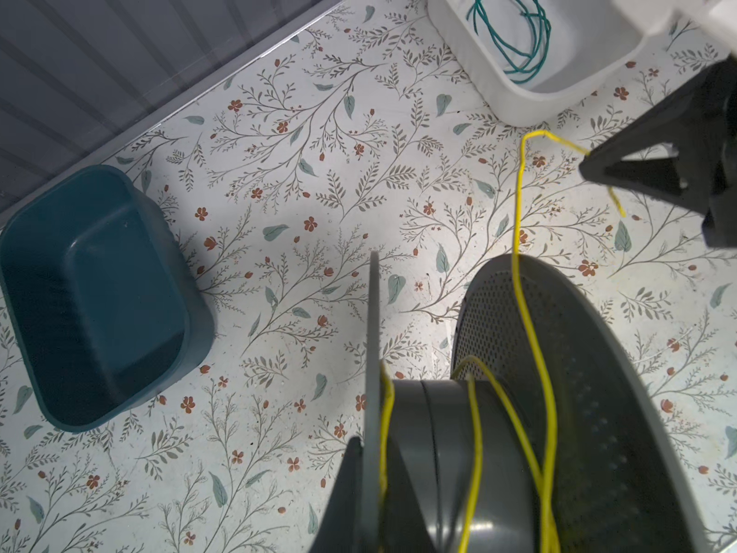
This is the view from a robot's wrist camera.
Taking depth into account, what's the distance between the spot at column 248, row 145 and the teal bin at column 94, row 296? No need to be exact.
about 256 mm
Along the optical axis, what's the offset from the spot at column 384, row 508 to the teal bin at column 94, row 296? No need to be exact.
about 314 mm
How far off is the spot at column 162, row 520 from the spot at column 217, row 64? No need to be exact.
about 547 mm
what is distance between the spot at column 384, row 508 and the spot at column 307, row 192
No need to be exact.
about 357 mm
Please give distance of the spot at column 42, row 36 from the spot at column 726, row 265. No need to be exact.
about 756 mm
